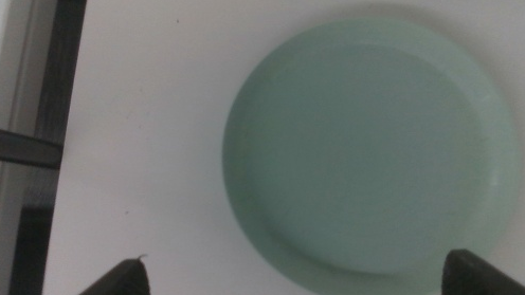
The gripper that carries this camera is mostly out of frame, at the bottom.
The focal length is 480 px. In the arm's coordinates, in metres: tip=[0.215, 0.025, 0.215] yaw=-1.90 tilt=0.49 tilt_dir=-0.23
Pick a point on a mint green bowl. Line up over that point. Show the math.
Mint green bowl: at (372, 150)
Where the gripper would land: (309, 242)
Error right in the image ≈ 0.044 m
Error up in the image ≈ 0.057 m
Image right, in the arm's axes = (cos(yaw), sin(yaw)) = (cos(-1.90), sin(-1.90)) = (-0.323, -0.946)
Image up, in the arm's axes = (-sin(yaw), cos(yaw)) = (0.946, -0.323)
Move = error right * image right + error up * image up = 0.044 * (-0.323, -0.946) + 0.057 * (0.946, -0.323) = (0.040, -0.060) m
Goal = tip + move = (0.215, 0.025) + (0.040, -0.060) = (0.255, -0.035) m
Length of the move = sqrt(0.040^2 + (-0.060)^2) = 0.072 m
Lined up before the move (within 0.02 m)? 0.072 >= 0.02, so no
